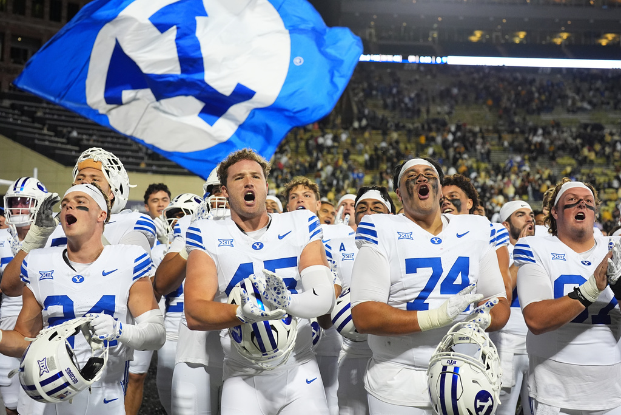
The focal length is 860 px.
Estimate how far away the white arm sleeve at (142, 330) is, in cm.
322.0
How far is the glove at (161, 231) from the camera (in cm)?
530.0
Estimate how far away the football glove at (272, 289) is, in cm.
306.0
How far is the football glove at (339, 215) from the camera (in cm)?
620.0
